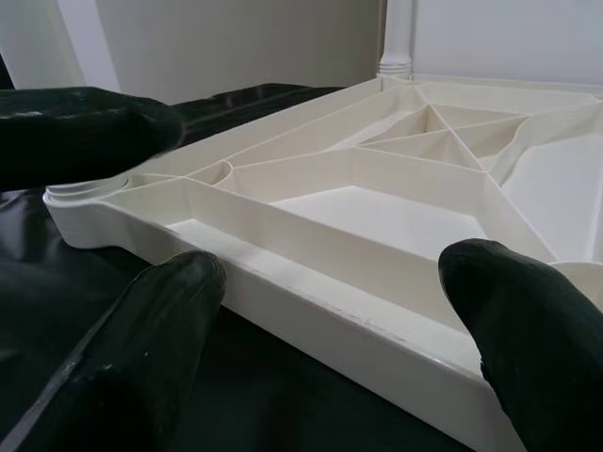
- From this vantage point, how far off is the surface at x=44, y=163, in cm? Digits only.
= 8.0
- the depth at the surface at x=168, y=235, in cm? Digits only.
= 16.8
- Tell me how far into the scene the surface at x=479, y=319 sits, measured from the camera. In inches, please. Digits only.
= 3.3
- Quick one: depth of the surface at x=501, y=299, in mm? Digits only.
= 76
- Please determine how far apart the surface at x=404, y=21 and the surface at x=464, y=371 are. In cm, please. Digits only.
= 54.9
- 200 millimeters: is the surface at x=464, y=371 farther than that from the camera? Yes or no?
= No.
